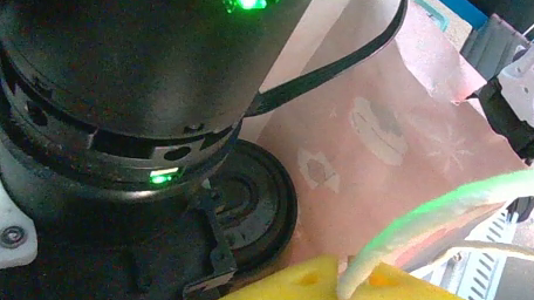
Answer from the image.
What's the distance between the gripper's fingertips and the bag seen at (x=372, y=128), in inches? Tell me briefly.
About 5.9 inches.
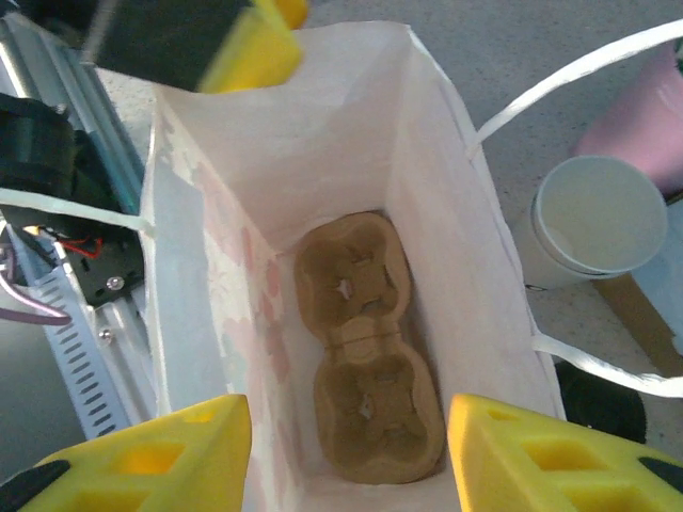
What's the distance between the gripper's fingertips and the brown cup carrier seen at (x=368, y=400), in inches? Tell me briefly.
About 11.5 inches.
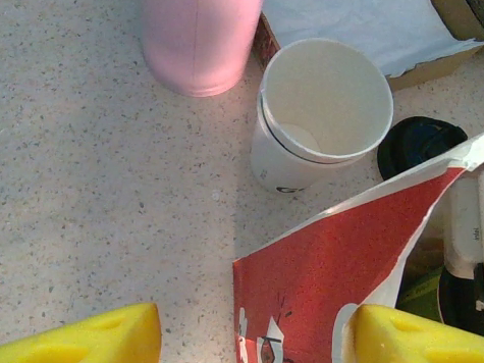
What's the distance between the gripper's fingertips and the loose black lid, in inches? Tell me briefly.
About 12.9 inches.
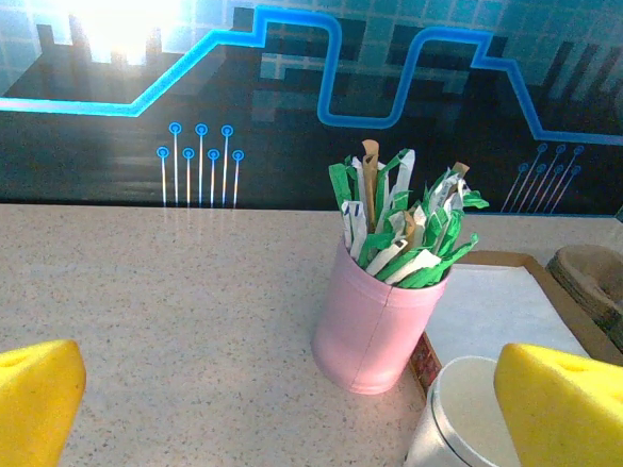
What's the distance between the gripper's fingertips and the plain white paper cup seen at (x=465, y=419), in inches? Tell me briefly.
About 13.0 inches.
